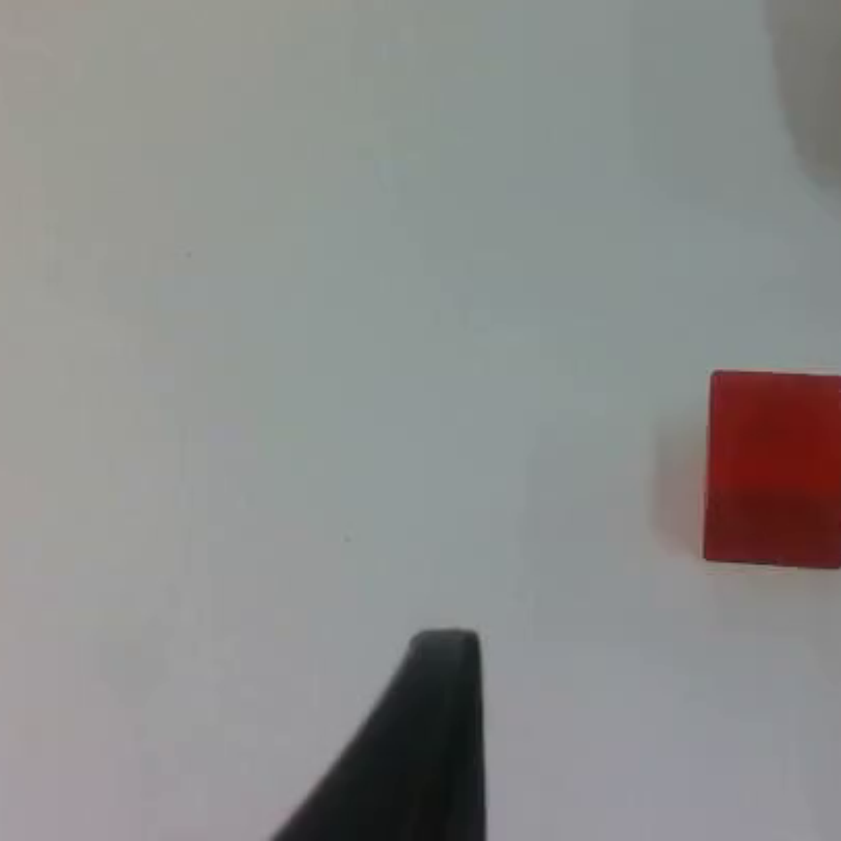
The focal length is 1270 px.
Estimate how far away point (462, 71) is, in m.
0.641
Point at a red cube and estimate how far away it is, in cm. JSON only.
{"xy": [781, 457], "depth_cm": 41.7}
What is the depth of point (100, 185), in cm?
60.3
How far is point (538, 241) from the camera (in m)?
0.560
